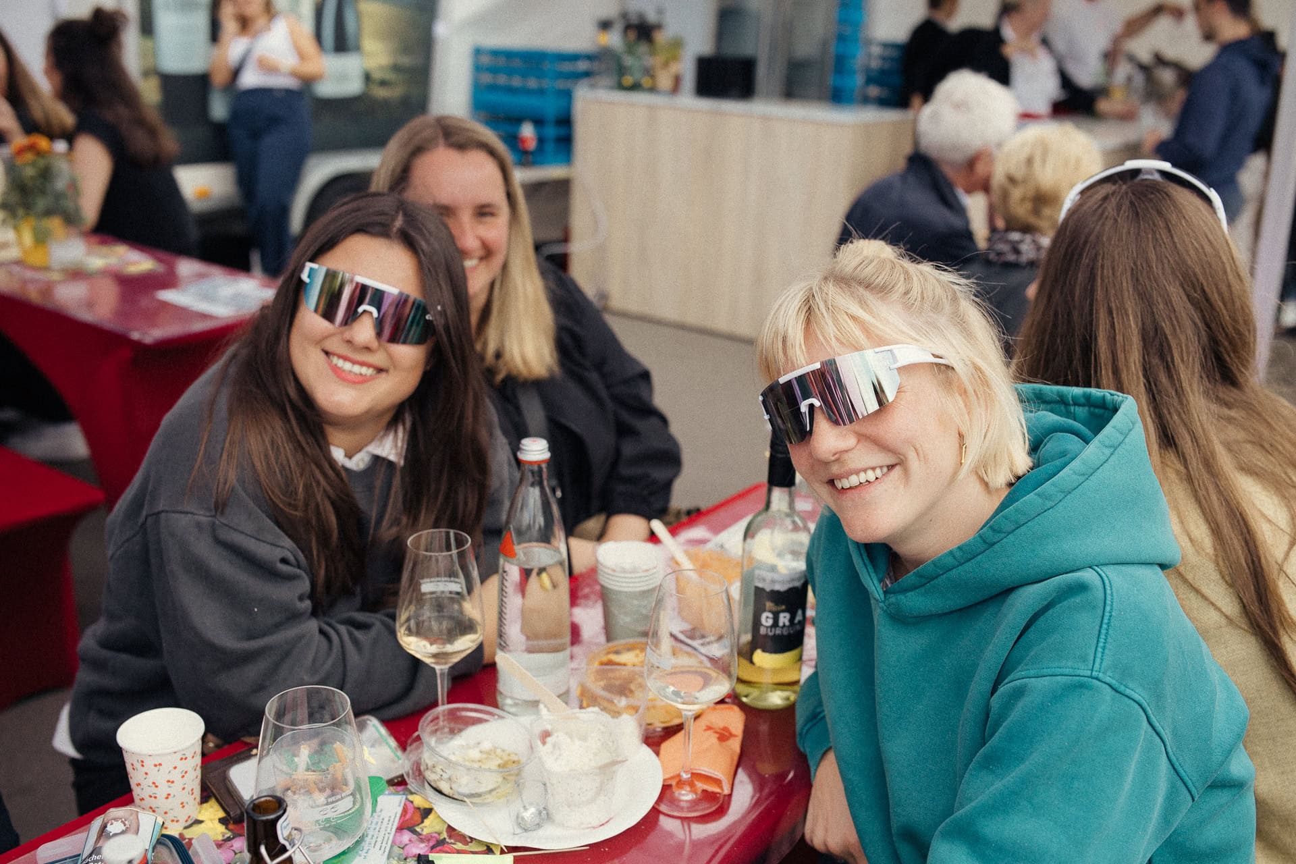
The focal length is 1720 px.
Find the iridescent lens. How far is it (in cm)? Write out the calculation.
Location: (363, 300)
Opposite edges: (302, 280), (430, 329)
Size in the image = √((430 − 302)² + (329 − 280)²) = 137 px
Actual size ≈ 14.4 cm
Distance = focal length × actual size / size in the image = 1720 × 14.4 / 137 = 180.8 cm
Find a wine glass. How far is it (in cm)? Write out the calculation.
Location: (691, 666)
Opposite edges: (686, 816), (694, 570)
Size in the image = √((694 − 686)² + (816 − 570)²) = 246 px
Actual size ≈ 22.9 cm
Distance = focal length × actual size / size in the image = 1720 × 22.9 / 246 = 160.1 cm
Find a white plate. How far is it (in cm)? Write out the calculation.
Location: (550, 833)
Opposite edges: (410, 786), (656, 802)
Size in the image = √((656 − 410)² + (802 − 786)²) = 247 px
Actual size ≈ 22.6 cm
Distance = focal length × actual size / size in the image = 1720 × 22.6 / 247 = 157.4 cm
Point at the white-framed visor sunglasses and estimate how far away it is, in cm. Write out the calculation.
Location: (839, 389)
Opposite edges: (765, 417), (936, 354)
Size in the image = √((936 − 765)² + (417 − 354)²) = 182 px
Actual size ≈ 16.1 cm
Distance = focal length × actual size / size in the image = 1720 × 16.1 / 182 = 152.2 cm
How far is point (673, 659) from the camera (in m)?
1.595
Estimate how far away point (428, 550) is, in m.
1.679
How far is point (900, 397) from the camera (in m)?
1.522
